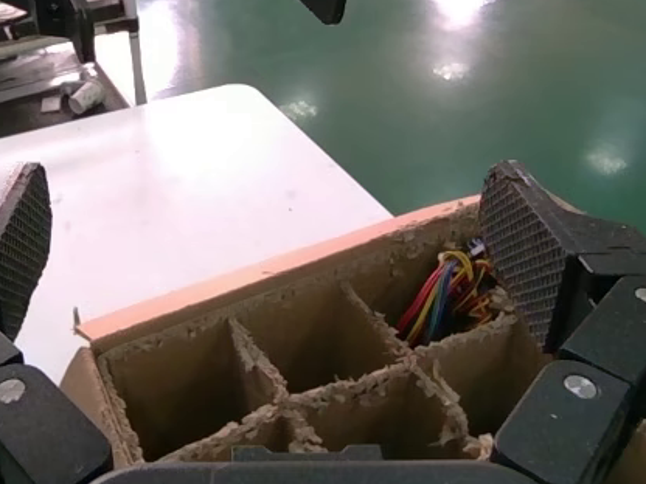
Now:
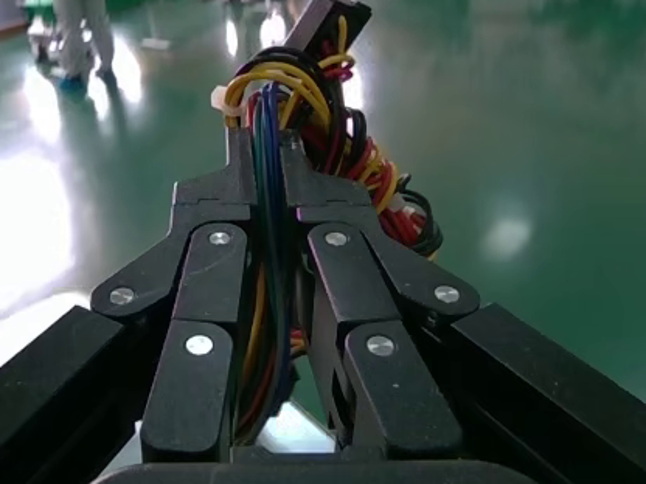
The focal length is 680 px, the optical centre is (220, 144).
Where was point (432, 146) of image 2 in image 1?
[570, 39]
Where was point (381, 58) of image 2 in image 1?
out of view
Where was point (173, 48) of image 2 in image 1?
out of view
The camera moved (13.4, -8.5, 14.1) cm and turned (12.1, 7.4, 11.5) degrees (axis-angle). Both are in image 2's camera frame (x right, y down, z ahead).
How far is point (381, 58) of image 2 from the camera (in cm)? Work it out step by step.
In image 1: out of view, so can't triangulate
Estimated depth ≈ 457.2 cm
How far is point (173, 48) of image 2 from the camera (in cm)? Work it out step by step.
In image 1: out of view, so can't triangulate
Estimated depth ≈ 543.9 cm
